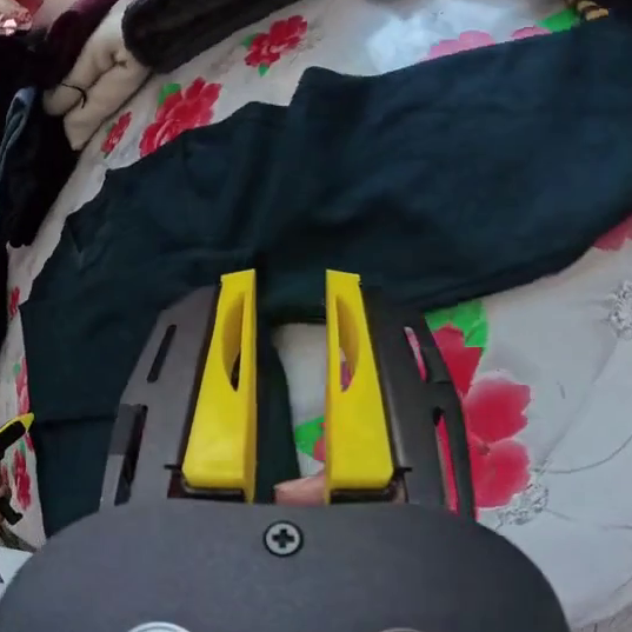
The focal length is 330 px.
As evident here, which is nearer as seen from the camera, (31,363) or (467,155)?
(467,155)

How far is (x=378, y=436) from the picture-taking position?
0.071 metres

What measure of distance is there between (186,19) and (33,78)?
357 millimetres

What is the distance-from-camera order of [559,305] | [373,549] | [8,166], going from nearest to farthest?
[373,549] < [559,305] < [8,166]

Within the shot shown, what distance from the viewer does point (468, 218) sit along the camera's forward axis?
0.199 m

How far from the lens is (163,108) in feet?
1.301

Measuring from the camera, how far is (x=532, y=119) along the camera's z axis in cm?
18.1

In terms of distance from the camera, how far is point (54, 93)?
40.7cm

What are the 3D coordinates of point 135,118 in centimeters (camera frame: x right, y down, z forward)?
(-29.7, -33.2, 43.4)

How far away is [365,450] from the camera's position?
68mm

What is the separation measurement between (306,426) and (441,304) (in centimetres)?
13.2

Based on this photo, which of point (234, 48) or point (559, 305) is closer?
point (559, 305)

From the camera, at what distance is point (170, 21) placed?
1.018 feet

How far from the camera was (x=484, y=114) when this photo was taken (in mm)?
196

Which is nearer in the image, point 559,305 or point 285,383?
point 559,305

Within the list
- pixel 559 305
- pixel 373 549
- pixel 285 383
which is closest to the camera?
pixel 373 549

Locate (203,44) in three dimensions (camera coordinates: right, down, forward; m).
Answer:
(-0.154, -0.398, 0.359)

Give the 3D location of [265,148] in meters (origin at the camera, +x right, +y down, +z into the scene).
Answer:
(-0.043, -0.152, 0.273)

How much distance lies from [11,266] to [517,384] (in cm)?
109.8

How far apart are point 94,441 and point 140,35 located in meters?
0.587

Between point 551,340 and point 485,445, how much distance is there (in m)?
0.076

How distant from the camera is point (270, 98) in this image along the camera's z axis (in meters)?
0.301

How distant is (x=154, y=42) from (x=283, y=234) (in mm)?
412
